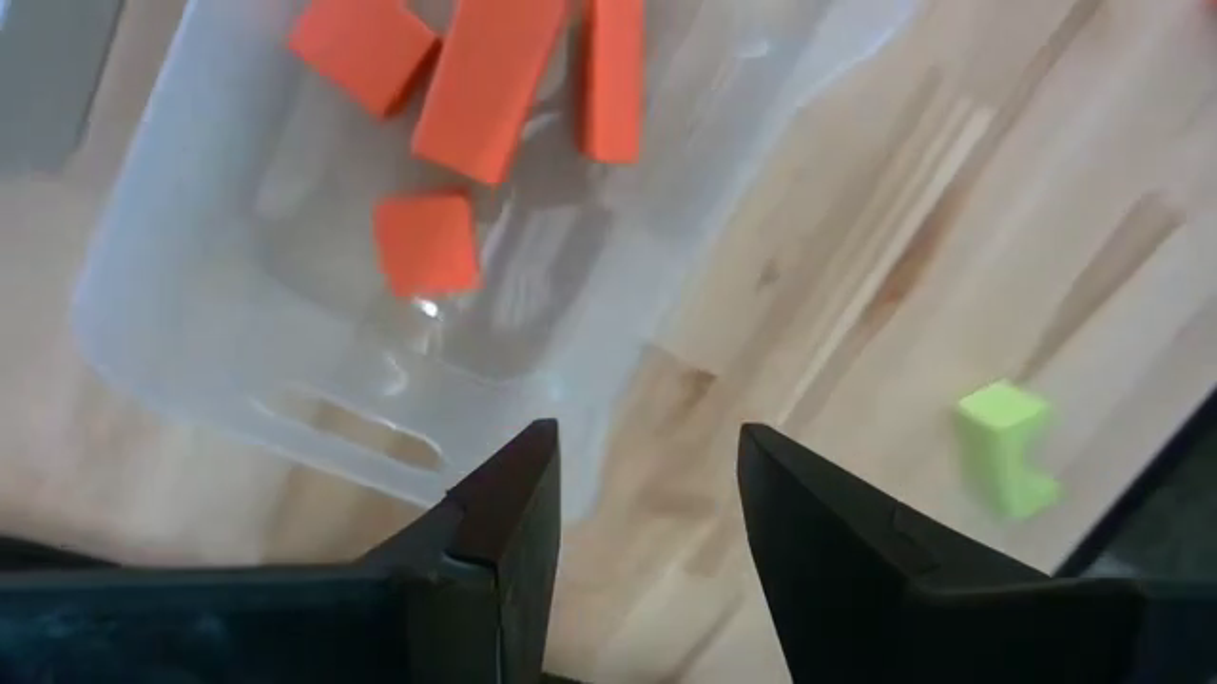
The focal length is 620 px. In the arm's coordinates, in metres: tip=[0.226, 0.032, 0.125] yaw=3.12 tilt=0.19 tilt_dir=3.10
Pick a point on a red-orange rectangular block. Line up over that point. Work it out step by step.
Red-orange rectangular block: pixel (501, 38)
Where the gripper would land: (569, 271)
Error right in the image: about -0.023 m
Error up in the image: about 0.079 m
Image right, in the arm's axes = (cos(yaw), sin(yaw)) = (cos(3.12), sin(3.12)) = (-1.000, 0.022)
Image up, in the arm's axes = (-sin(yaw), cos(yaw)) = (-0.022, -1.000)
Move = error right * image right + error up * image up = -0.023 * (-1.000, 0.022) + 0.079 * (-0.022, -1.000) = (0.021, -0.080) m
New position = tip + move = (0.226, 0.032) + (0.021, -0.080) = (0.247, -0.048) m
Length of the move = sqrt(0.021^2 + (-0.080)^2) = 0.083 m
Already lined up (within 0.02 m)? 0.083 >= 0.02, so no
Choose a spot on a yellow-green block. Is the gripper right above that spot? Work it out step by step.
Yellow-green block: pixel (1003, 411)
Where the gripper would land: (569, 271)
Error right in the image: about 0.202 m
Error up in the image: about -0.073 m
Image right, in the arm's axes = (cos(yaw), sin(yaw)) = (cos(3.12), sin(3.12)) = (-1.000, 0.022)
Image up, in the arm's axes = (-sin(yaw), cos(yaw)) = (-0.022, -1.000)
Move = error right * image right + error up * image up = 0.202 * (-1.000, 0.022) + (-0.073) * (-0.022, -1.000) = (-0.200, 0.077) m
New position = tip + move = (0.226, 0.032) + (-0.200, 0.077) = (0.026, 0.109) m
Length of the move = sqrt((-0.200)^2 + 0.077^2) = 0.214 m
Lined up (within 0.02 m)? 0.214 >= 0.02, so no
